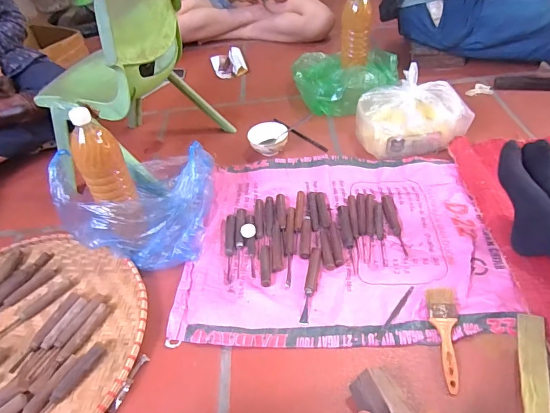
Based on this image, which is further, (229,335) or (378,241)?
(378,241)

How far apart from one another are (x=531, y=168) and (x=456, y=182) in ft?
0.661

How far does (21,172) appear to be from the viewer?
1124mm

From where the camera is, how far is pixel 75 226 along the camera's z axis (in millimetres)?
798

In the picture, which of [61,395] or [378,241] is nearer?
[61,395]

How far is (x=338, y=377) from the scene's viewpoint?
651 mm

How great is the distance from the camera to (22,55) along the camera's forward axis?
3.761 ft

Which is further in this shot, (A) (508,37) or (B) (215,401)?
(A) (508,37)

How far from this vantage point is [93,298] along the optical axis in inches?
30.80

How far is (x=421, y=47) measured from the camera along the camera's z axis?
1.312m

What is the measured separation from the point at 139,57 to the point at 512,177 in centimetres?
75.1

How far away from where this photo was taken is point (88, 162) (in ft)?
2.389

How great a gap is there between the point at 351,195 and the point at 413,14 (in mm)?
724

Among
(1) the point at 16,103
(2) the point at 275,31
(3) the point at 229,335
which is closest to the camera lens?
(3) the point at 229,335

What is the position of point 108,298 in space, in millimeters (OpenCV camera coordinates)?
(-329, 180, 791)

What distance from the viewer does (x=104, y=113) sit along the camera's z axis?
872mm

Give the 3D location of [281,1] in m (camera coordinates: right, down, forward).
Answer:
(0.027, -0.817, 1.600)

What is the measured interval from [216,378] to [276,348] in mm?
111

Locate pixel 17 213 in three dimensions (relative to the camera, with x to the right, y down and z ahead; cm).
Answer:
(-69.6, 1.9, 108.5)

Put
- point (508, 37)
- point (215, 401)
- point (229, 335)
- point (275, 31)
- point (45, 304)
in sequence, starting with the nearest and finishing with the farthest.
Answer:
point (215, 401)
point (229, 335)
point (45, 304)
point (508, 37)
point (275, 31)

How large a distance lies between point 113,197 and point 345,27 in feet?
2.719

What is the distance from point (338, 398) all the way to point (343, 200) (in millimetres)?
442

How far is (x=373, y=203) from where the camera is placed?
906mm
